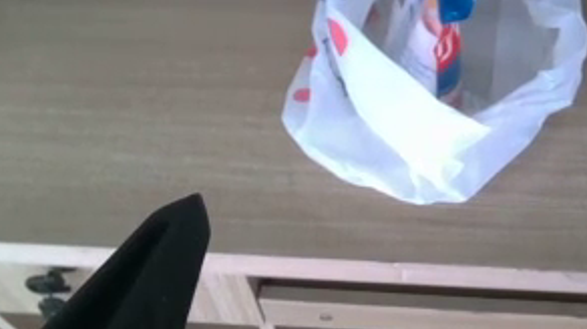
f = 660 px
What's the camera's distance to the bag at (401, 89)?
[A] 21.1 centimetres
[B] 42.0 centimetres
[B]
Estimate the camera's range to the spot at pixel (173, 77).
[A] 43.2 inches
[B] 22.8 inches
[B]
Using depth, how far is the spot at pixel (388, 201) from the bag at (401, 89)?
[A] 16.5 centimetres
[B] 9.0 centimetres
[B]
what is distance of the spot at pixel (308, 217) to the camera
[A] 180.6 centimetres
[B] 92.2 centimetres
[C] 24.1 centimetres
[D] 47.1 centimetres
[D]
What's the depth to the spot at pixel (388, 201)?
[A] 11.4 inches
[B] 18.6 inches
[B]
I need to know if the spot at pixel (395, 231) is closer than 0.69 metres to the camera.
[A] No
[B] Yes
[B]
